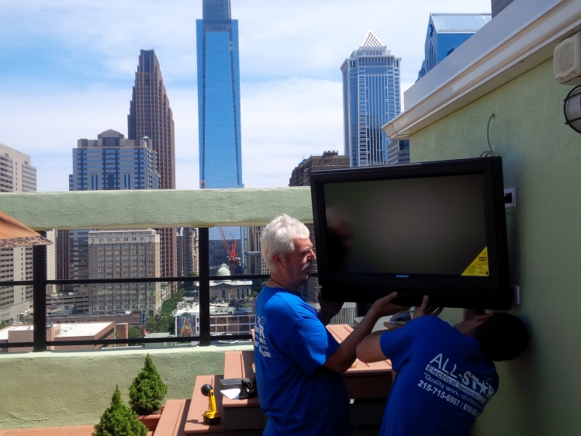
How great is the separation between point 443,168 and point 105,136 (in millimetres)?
56171

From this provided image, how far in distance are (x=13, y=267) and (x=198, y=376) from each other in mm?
2319

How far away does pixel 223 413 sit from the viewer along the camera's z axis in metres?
3.48

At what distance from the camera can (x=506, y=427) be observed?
229cm

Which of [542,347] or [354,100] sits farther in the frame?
[354,100]

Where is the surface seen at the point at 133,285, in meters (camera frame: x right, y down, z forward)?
(-1.63, 0.69, 5.49)

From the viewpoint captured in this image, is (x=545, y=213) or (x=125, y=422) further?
(x=125, y=422)

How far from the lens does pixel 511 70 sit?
2.01m

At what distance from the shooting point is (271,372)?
2.12 m

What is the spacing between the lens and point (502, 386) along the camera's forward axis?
2.32m

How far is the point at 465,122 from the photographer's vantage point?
2589 mm

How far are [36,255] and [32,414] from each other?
59.4 inches

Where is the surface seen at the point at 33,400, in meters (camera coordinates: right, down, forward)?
(-2.45, 1.74, 5.06)

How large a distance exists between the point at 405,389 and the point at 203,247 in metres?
3.80

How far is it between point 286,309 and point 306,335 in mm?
120

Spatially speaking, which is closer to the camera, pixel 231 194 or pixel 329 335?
pixel 329 335

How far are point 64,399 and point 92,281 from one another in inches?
45.1

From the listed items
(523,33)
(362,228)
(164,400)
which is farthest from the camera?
(164,400)

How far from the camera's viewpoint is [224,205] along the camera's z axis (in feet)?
17.3

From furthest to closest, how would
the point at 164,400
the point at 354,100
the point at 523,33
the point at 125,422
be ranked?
the point at 354,100, the point at 164,400, the point at 125,422, the point at 523,33

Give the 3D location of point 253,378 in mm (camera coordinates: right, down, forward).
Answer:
(-251, 1083, 3569)

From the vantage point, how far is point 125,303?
18.4 feet

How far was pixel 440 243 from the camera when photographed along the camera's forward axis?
2058 millimetres
